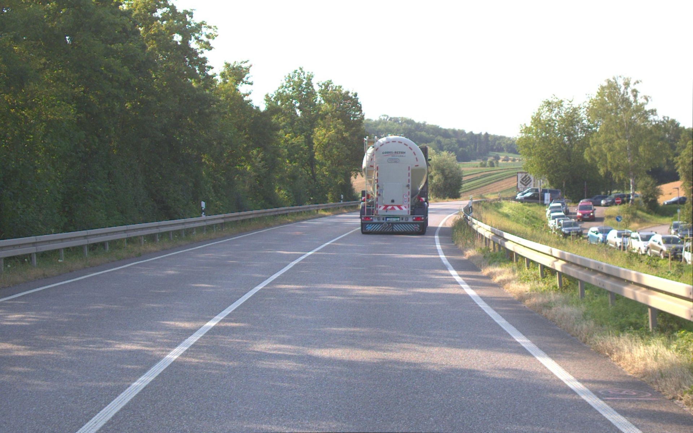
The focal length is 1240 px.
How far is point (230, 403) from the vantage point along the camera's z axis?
926 centimetres

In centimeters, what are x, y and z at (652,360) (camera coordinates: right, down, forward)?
(279, 134, 1120)

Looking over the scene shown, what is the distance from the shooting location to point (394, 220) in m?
46.6

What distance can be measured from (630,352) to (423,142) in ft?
116

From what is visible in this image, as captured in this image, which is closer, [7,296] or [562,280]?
[7,296]

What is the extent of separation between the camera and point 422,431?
26.8ft

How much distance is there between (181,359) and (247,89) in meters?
53.6

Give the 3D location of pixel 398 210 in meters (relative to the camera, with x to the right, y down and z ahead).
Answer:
(2.06, -0.08, 46.68)

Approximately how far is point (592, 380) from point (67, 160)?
2913 centimetres

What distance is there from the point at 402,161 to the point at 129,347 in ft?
114

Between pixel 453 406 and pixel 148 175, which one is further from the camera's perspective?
pixel 148 175

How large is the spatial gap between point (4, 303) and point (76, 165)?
2261cm

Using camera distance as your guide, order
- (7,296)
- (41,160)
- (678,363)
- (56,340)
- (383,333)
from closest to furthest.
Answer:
1. (678,363)
2. (56,340)
3. (383,333)
4. (7,296)
5. (41,160)

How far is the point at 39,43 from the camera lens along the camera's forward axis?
33530 mm

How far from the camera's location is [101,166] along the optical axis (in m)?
41.6

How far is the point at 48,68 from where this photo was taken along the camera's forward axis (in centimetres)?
3202

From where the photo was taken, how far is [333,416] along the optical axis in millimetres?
8796

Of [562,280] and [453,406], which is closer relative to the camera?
[453,406]

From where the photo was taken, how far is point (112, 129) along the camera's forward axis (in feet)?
133

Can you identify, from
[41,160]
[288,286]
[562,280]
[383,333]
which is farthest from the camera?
[41,160]

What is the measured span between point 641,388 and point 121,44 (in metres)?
33.2

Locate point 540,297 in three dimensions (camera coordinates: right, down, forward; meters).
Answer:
(2.92, 1.26, 18.39)

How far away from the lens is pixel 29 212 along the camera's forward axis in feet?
110
